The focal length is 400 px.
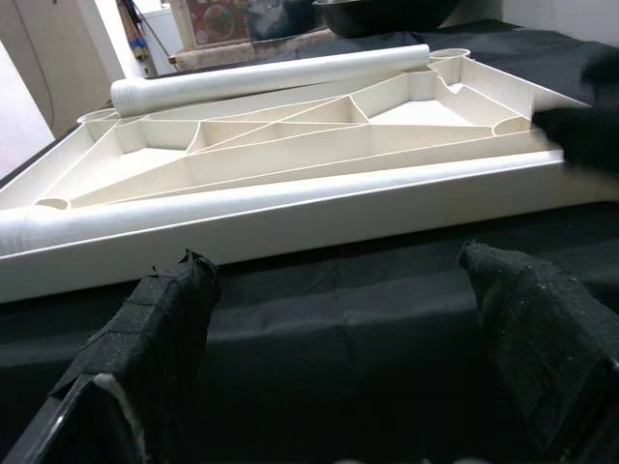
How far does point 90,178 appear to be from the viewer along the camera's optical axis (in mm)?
349

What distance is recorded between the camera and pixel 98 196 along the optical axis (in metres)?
0.244

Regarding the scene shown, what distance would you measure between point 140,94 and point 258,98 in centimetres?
13.4

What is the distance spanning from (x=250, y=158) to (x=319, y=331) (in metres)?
0.151

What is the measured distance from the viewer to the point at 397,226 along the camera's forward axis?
0.225 m

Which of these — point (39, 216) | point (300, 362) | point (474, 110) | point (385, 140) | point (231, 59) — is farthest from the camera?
point (231, 59)

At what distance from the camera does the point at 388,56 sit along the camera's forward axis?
42.2 centimetres

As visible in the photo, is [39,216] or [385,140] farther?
[385,140]

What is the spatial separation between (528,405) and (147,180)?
252mm

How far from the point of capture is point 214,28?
3.563 ft

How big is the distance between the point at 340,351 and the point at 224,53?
109.9 centimetres

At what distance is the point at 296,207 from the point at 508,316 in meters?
0.146

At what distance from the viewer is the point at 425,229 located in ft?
0.745

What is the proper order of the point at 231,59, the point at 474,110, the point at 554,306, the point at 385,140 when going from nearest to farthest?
the point at 554,306
the point at 385,140
the point at 474,110
the point at 231,59

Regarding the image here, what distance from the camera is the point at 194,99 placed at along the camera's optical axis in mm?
441

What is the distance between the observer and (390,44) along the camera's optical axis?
0.767 m

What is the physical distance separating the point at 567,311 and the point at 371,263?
0.494 feet

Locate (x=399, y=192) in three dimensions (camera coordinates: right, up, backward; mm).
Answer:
(47, 22, -215)

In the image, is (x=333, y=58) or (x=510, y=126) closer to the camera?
(x=510, y=126)

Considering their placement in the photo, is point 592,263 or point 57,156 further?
point 57,156

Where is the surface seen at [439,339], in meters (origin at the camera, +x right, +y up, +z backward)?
(0.056, -0.048, -0.173)

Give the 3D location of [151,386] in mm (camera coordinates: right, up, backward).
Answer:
(-28, -26, -67)

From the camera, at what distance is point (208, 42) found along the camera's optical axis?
1.105 metres
